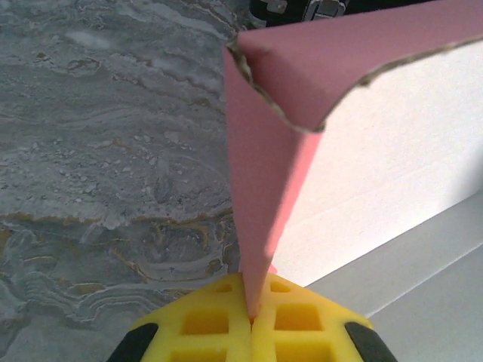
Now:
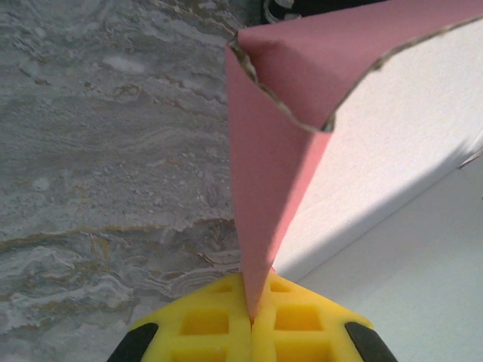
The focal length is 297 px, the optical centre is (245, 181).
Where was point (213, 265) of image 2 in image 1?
[146, 280]
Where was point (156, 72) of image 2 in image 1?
[123, 49]
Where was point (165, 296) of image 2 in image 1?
[68, 319]
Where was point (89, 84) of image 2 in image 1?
[43, 55]
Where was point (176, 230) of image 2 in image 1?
[106, 227]
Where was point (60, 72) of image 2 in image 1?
[14, 41]
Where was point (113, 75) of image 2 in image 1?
[73, 48]
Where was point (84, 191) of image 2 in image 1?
[0, 167]
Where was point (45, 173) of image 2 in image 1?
out of view
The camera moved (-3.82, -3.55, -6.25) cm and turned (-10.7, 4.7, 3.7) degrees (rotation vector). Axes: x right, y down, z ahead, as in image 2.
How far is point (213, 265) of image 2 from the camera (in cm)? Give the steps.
Same point in image 1: (146, 280)
Lens distortion: small
Corrected for the turn = (146, 280) rotated by (10.7, -4.7, -3.7) degrees = (128, 230)
Disparity in x = 128 - 213 = -85 px
Pixels from centre = 128 - 245 = -117 px
Depth = (focal length * move right - pixels from centre * move ahead) / disparity = (297 * (-3.82) - (-117) * (-6.25)) / (-85) = (-1134.54 - 731.25) / (-85) = -1865.79 / (-85) = 22.0 cm
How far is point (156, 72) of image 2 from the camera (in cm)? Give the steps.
Same point in image 1: (123, 49)
Lens distortion: small
Corrected for the turn = (123, 49) rotated by (10.7, -4.7, -3.7) degrees = (66, -21)
Disparity in y = -21 - 72 = -93 px
Pixels from centre = -21 - 181 = -202 px
Depth = (focal length * move down - pixels from centre * move ahead) / disparity = (297 * (-3.55) - (-202) * (-6.25)) / (-93) = (-1054.35 - 1262.5) / (-93) = -2316.85 / (-93) = 24.9 cm
